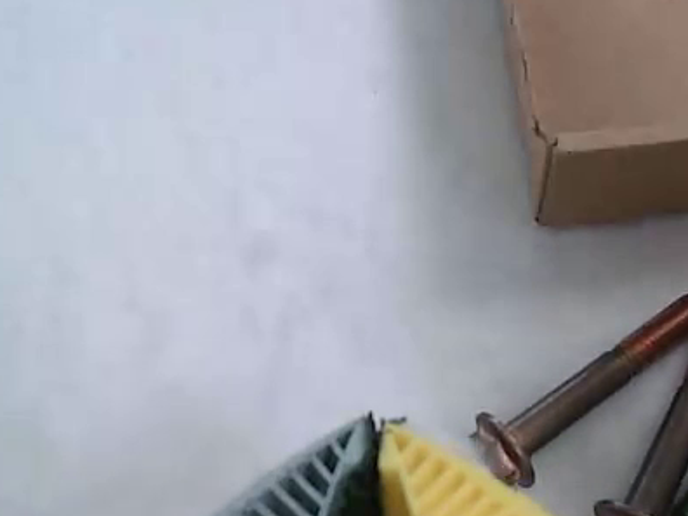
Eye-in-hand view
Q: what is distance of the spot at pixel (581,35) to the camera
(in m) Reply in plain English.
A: Looking through the camera, the spot at pixel (581,35) is about 0.248 metres away.
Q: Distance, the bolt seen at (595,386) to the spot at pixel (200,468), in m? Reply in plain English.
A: The 3D distance between the bolt seen at (595,386) and the spot at pixel (200,468) comes to 0.104 metres.
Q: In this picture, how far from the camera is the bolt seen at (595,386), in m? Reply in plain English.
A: Seen from the camera, the bolt seen at (595,386) lies at a depth of 0.194 metres.
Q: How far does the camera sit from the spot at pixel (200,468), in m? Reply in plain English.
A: From the viewpoint of this photo, the spot at pixel (200,468) is 0.206 metres away.
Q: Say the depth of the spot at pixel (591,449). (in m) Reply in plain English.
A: In this image, the depth of the spot at pixel (591,449) is roughly 0.193 metres.
